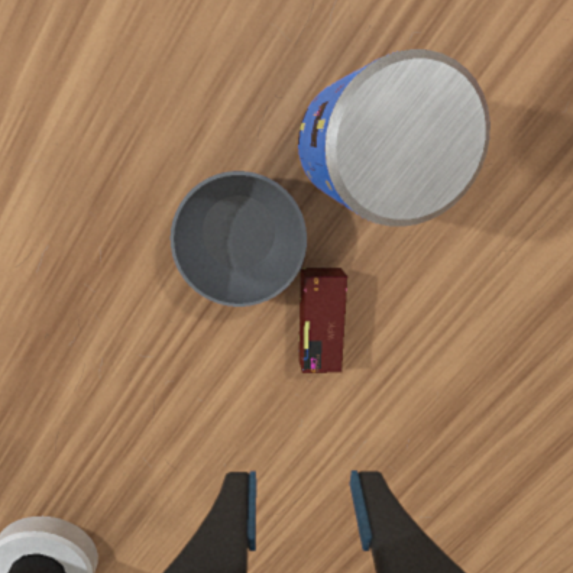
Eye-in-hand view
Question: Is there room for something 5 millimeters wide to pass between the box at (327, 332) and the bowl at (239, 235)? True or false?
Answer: True

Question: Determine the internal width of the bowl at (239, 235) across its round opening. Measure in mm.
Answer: 81

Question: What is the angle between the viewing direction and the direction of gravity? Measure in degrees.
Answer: 18

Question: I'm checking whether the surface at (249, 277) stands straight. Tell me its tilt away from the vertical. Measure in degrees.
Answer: 43

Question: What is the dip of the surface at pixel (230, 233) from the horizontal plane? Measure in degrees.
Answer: 0

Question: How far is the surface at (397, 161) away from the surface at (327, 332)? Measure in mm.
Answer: 145

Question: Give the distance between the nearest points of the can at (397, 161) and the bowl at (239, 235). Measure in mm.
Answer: 16

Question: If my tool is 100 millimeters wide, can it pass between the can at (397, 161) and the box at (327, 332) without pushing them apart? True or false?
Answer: False

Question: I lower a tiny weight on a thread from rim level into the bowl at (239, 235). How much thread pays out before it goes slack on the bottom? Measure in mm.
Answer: 31

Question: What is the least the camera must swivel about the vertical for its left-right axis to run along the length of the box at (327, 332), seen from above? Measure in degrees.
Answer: 89

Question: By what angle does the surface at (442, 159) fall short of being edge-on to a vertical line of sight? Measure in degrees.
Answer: 90

